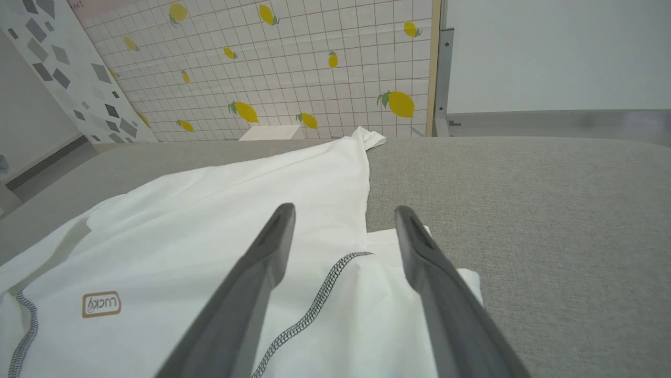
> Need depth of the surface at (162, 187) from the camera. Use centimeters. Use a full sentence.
Measured from the camera, the surface at (162, 187) is 29.5 centimeters away.
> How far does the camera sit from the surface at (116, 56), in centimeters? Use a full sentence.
In camera coordinates, the surface at (116, 56) has a depth of 98.3 centimeters.
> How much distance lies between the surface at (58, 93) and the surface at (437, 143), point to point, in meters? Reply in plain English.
Straight-line distance, the surface at (58, 93) to the surface at (437, 143): 1.767 meters.
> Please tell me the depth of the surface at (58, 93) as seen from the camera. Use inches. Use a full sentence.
The surface at (58, 93) lies at roughly 47.0 inches from the camera.
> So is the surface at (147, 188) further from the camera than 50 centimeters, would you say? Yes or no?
no
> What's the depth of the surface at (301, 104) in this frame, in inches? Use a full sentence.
Seen from the camera, the surface at (301, 104) lies at a depth of 36.4 inches.
